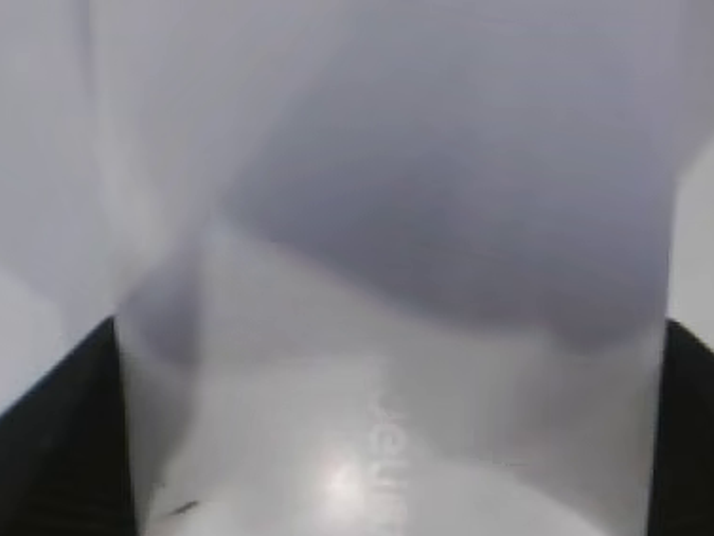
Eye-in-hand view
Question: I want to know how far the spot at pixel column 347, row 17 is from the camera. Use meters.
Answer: 0.096m

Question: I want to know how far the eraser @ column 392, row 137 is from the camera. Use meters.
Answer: 0.100m

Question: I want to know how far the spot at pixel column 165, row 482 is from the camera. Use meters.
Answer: 0.116m

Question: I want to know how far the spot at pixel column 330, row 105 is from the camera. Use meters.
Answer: 0.100m

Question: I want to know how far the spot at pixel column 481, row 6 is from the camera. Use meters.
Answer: 0.095m

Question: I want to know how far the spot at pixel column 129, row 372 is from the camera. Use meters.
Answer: 0.107m

